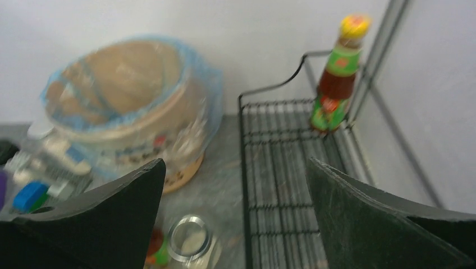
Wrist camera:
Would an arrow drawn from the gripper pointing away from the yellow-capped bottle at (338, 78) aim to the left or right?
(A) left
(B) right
(A) left
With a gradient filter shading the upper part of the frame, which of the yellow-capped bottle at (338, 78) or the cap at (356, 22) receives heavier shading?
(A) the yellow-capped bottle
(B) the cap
(B) the cap
